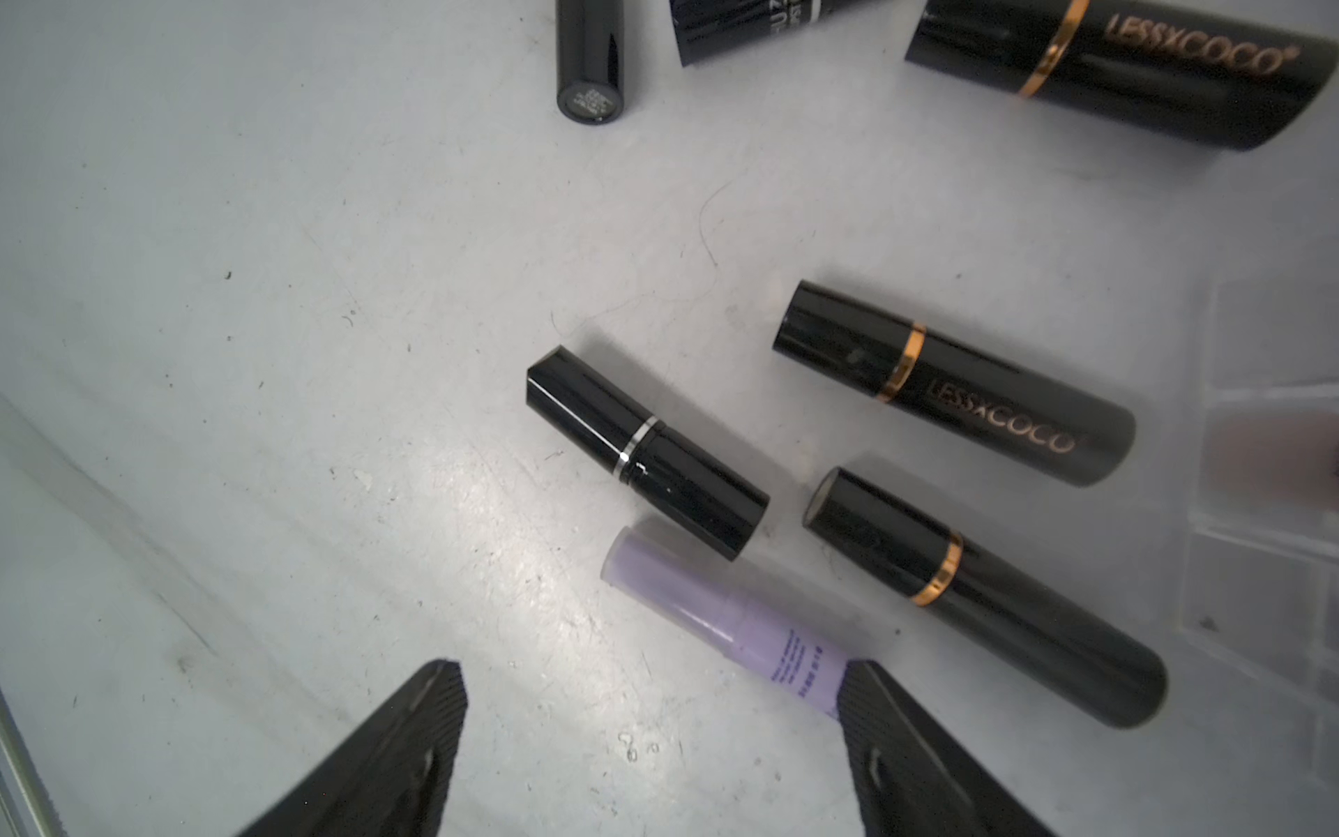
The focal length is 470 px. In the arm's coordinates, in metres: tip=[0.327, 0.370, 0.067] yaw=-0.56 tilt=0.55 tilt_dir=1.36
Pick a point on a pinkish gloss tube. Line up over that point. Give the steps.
Pinkish gloss tube: pixel (760, 637)
Where the gripper would land: (678, 621)
Error right in the image ≈ 0.022 m
Error up in the image ≈ -0.001 m
Image right, in the arm's axes = (cos(yaw), sin(yaw)) = (cos(-0.56), sin(-0.56)) = (0.847, -0.531)
Image up, in the arm's axes = (-sin(yaw), cos(yaw)) = (0.531, 0.847)
Move = error right × image right + error up × image up = 0.022 × (0.847, -0.531) + (-0.001) × (0.531, 0.847) = (0.018, -0.013) m
New position = tip + move = (0.327, 0.370) + (0.018, -0.013) = (0.345, 0.357) m
Length of the move = √(0.018² + (-0.013)²) = 0.022 m
Lined up already (within 0.02 m)? 0.022 ≥ 0.02, so no
